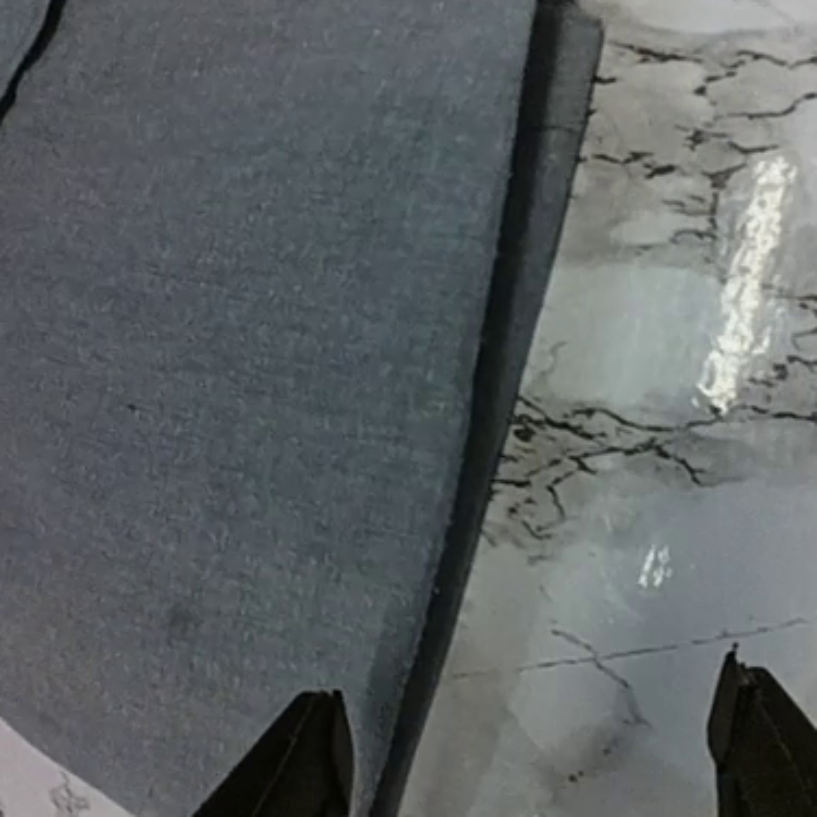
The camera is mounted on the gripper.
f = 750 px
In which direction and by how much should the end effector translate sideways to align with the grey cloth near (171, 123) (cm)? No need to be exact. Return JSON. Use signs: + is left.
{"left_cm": 8}

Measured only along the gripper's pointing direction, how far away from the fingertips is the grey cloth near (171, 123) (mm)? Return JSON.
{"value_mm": 106}

